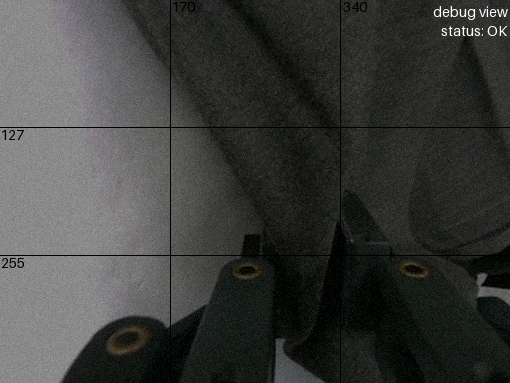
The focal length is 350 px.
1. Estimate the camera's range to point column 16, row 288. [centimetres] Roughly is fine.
11 centimetres
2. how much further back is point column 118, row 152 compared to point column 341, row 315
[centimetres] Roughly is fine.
5 centimetres
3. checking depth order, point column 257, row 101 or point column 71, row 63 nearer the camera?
Point column 257, row 101
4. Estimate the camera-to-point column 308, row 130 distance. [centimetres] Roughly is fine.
9 centimetres
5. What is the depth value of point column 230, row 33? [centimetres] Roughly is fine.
9 centimetres
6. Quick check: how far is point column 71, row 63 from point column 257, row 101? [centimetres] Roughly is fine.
8 centimetres
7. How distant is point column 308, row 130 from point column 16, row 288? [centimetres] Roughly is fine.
10 centimetres
